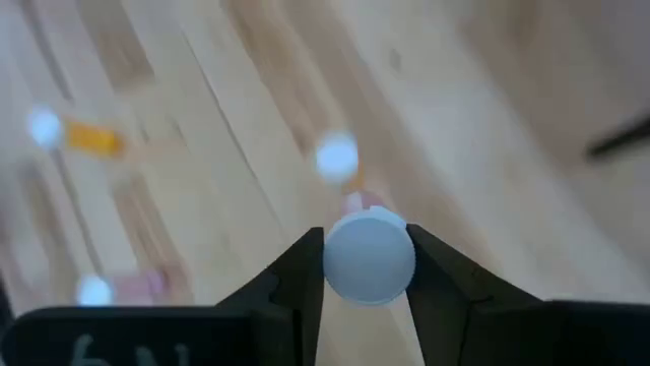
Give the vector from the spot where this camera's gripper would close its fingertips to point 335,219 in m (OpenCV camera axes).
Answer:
(-0.006, 0.008, 0.144)

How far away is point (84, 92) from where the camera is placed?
12.55 inches

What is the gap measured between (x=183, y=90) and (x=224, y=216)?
0.121 metres

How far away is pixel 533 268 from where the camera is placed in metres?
0.221

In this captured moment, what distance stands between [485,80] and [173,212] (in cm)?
27.4

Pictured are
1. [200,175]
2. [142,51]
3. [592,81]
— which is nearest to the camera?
[592,81]

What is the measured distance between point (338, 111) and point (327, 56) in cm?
4.8

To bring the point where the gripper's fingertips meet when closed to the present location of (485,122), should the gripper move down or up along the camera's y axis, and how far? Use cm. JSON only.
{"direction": "up", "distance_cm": 6.4}

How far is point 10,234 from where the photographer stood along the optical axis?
32.1cm

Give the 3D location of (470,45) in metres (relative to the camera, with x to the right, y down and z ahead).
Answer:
(0.106, -0.105, 0.245)

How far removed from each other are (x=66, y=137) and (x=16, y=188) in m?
0.125

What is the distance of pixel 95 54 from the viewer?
320 mm

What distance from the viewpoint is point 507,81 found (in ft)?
0.778

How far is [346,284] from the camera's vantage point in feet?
0.294

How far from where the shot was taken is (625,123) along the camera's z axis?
8.60 inches

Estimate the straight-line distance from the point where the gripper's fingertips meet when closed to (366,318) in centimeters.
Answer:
15.6

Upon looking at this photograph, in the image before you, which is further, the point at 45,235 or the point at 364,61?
the point at 45,235

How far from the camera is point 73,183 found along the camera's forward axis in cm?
31.1

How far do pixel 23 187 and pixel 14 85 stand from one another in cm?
10.9

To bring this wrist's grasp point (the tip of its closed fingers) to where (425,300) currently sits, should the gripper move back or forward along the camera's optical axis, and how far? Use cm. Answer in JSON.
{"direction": "back", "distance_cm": 2.6}

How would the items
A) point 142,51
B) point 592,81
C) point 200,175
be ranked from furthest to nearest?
point 142,51 → point 200,175 → point 592,81

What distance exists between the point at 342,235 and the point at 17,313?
386 millimetres

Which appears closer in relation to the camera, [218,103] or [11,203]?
[218,103]

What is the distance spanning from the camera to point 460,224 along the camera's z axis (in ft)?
0.768

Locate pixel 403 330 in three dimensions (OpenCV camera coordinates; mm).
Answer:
(53, 105, 235)

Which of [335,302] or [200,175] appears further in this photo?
[200,175]

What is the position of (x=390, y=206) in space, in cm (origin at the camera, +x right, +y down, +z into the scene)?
(4.6, 1.7, 24.6)
